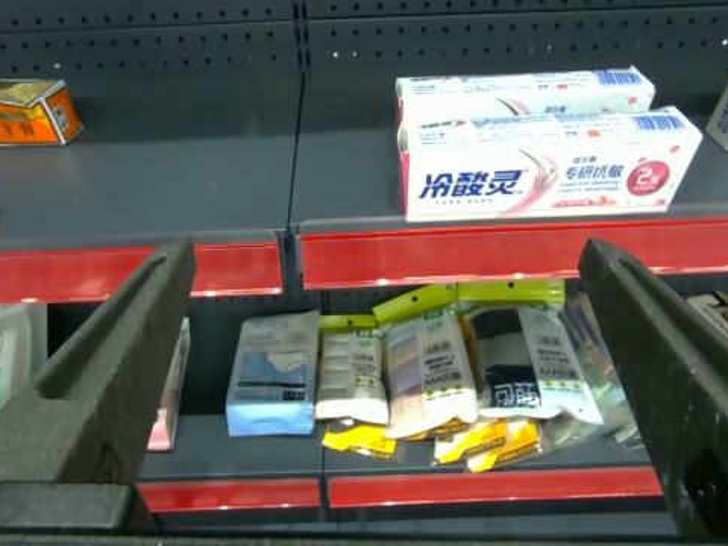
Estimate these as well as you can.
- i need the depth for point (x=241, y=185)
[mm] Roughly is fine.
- The picture puts point (x=241, y=185) at a depth of 389 millimetres.
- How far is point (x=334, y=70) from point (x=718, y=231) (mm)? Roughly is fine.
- The real-world distance between point (x=334, y=70) and point (x=718, y=231) is approximately 401 millimetres.
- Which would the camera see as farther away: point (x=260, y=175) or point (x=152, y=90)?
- Checking point (x=260, y=175) against point (x=152, y=90), the farther from the camera turns out to be point (x=152, y=90).
